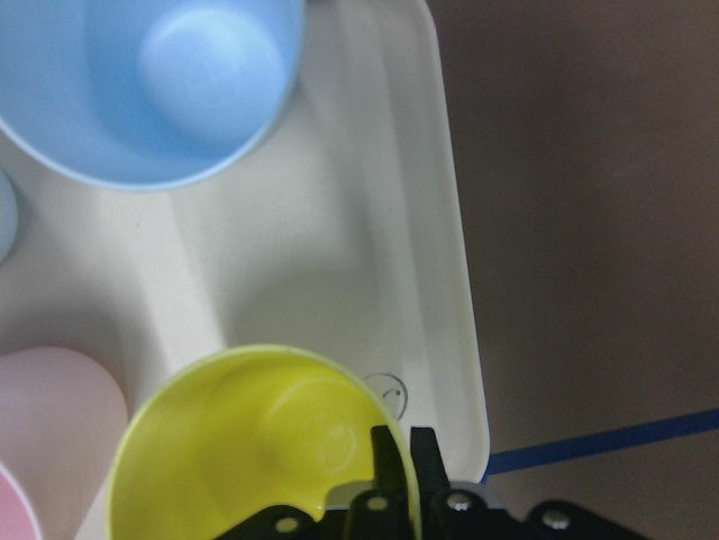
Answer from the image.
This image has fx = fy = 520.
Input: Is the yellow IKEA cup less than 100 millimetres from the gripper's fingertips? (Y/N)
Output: Y
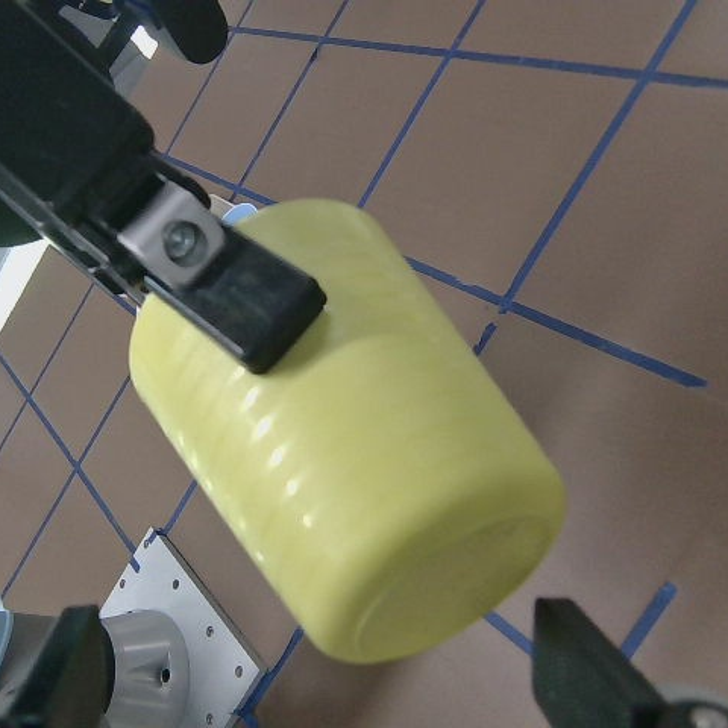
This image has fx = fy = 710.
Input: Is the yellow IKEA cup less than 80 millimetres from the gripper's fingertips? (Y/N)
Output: Y
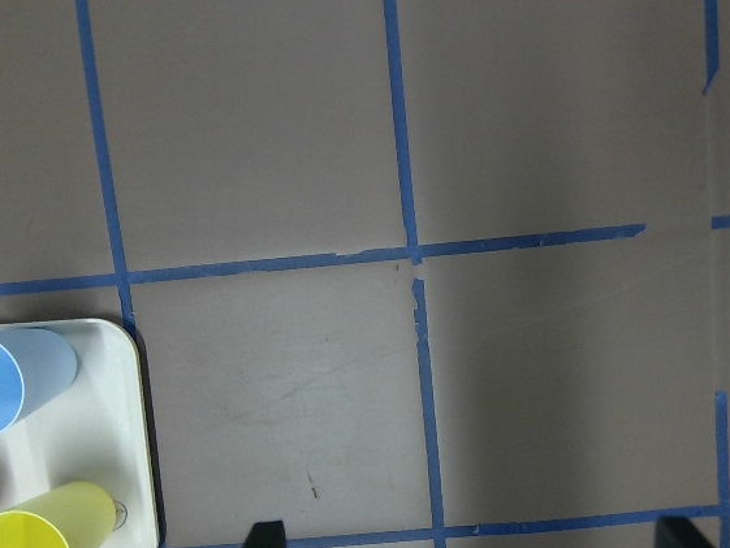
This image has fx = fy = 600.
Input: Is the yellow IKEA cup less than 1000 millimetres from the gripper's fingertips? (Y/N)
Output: Y
